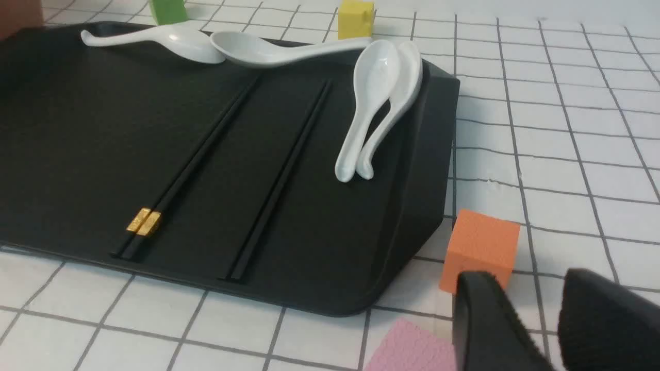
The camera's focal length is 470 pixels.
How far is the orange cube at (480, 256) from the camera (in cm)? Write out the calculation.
Real size ≈ 3.1 cm
Endpoints: (447, 248), (513, 265)
Size in the image = √((513 − 447)² + (265 − 248)²) = 68 px
Depth = focal length × real size / size in the image = 470 × 3.1 / 68 = 21.4 cm
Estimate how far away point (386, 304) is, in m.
0.26
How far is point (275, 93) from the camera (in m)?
0.43
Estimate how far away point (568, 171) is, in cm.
32.5
